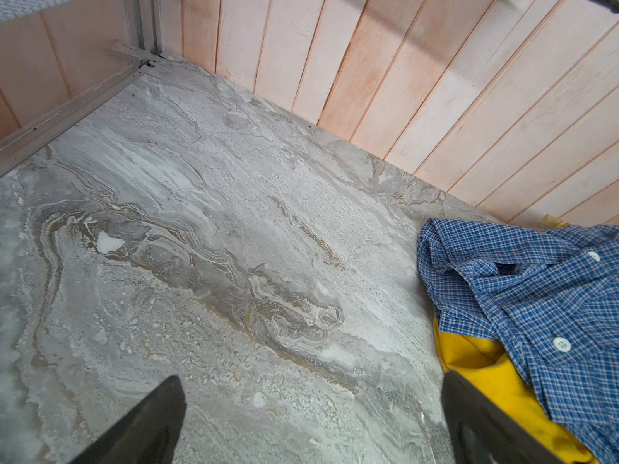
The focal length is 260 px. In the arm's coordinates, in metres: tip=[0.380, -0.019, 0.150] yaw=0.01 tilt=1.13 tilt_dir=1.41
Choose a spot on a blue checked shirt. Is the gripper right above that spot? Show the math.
Blue checked shirt: pixel (581, 295)
Spot straight below the gripper: (247, 418)
Offset right in the image ≈ 0.308 m
Offset up in the image ≈ 0.096 m
Image right, in the arm's axes = (cos(yaw), sin(yaw)) = (cos(0.01), sin(0.01)) = (1.000, 0.010)
Image up, in the arm's axes = (-sin(yaw), cos(yaw)) = (-0.010, 1.000)
Move = offset right × image right + offset up × image up = 0.308 × (1.000, 0.010) + 0.096 × (-0.010, 1.000) = (0.307, 0.099) m
New position = tip + move = (0.380, -0.019) + (0.307, 0.099) = (0.687, 0.080) m
Distance to move = √(0.307² + 0.099²) = 0.323 m
Lined up (within 0.02 m)? 0.323 ≥ 0.02, so no
